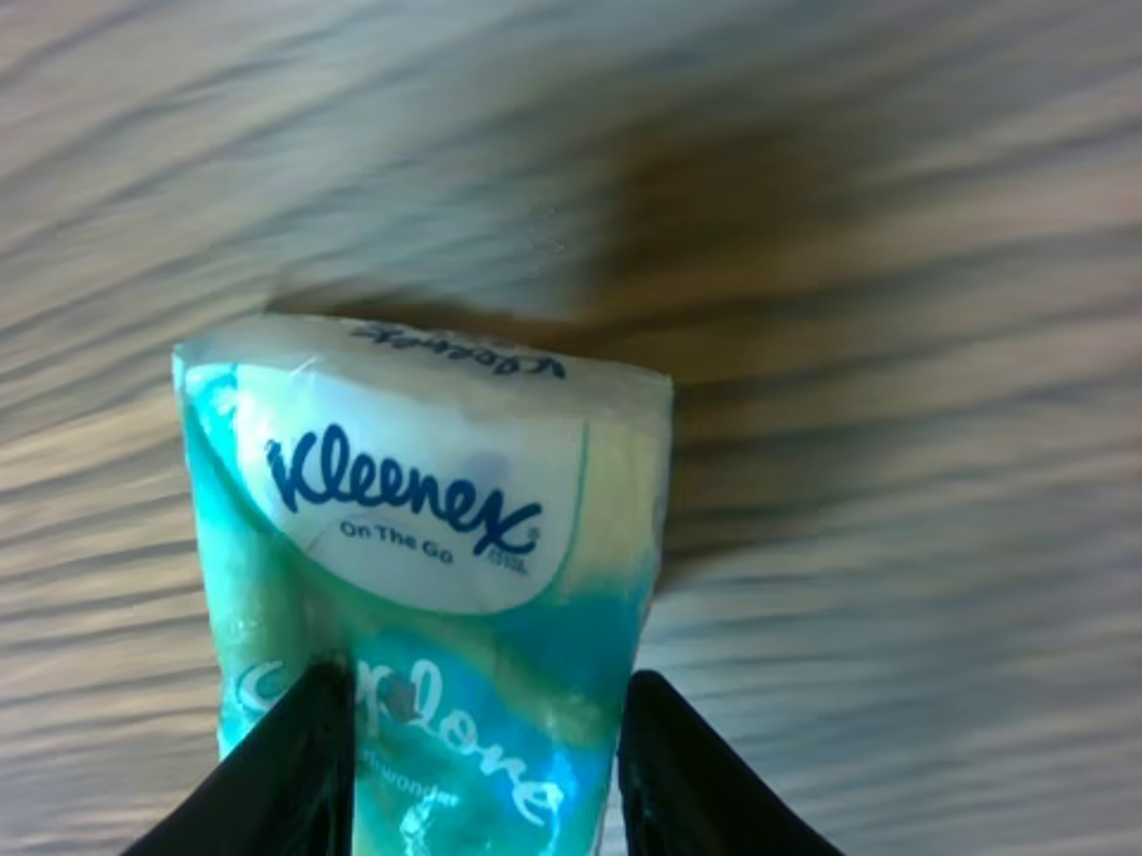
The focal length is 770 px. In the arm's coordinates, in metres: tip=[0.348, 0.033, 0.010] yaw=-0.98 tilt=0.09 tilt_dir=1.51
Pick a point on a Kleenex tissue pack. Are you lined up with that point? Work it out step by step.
Kleenex tissue pack: at (427, 464)
Going straight down, the gripper lands at: (504, 706)
Gap right in the picture ≈ -0.007 m
Gap up in the picture ≈ 0.034 m
Picture right, in the arm's axes = (cos(yaw), sin(yaw)) = (cos(-0.98), sin(-0.98)) = (0.557, -0.830)
Picture up, in the arm's axes = (-sin(yaw), cos(yaw)) = (0.830, 0.557)
Move = gap right × picture right + gap up × picture up = -0.007 × (0.557, -0.830) + 0.034 × (0.830, 0.557) = (0.024, 0.025) m
Target = tip + move = (0.348, 0.033) + (0.024, 0.025) = (0.372, 0.058) m
Length of the move = √(0.024² + 0.025²) = 0.035 m
Lined up (within 0.02 m)? 0.035 ≥ 0.02, so no
